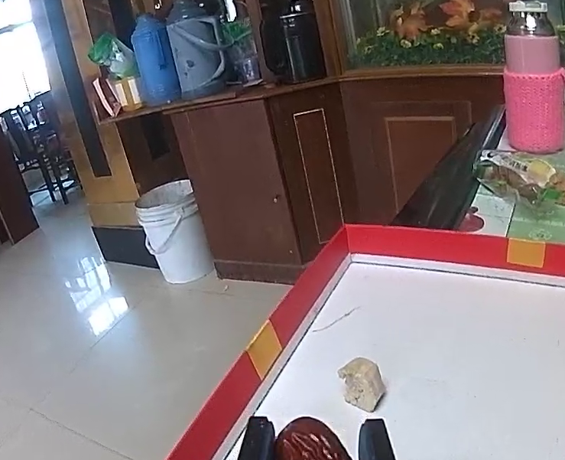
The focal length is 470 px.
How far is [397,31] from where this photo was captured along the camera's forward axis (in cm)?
137.7

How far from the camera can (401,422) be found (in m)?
0.20

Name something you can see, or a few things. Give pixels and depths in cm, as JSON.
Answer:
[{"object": "red-rimmed white tray", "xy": [519, 250], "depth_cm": 26.9}]

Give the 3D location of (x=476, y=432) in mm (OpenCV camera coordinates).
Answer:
(85, 87, 180)

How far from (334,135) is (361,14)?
0.42 m

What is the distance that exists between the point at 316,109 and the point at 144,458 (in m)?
1.17

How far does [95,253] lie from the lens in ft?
8.33

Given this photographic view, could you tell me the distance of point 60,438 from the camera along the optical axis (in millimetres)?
1247

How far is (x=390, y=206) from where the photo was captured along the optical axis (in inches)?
63.00

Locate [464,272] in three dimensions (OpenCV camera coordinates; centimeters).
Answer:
(11.8, 2.6, 29.0)

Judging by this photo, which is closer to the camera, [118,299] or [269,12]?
[269,12]

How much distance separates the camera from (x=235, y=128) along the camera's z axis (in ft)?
5.08

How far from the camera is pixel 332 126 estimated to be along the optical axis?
153.6 cm

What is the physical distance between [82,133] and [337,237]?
6.724ft

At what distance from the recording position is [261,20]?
1.47 meters

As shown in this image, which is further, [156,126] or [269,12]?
[156,126]

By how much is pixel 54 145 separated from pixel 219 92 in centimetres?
287.6

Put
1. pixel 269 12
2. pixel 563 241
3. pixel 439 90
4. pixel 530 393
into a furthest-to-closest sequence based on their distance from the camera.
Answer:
pixel 269 12, pixel 439 90, pixel 563 241, pixel 530 393
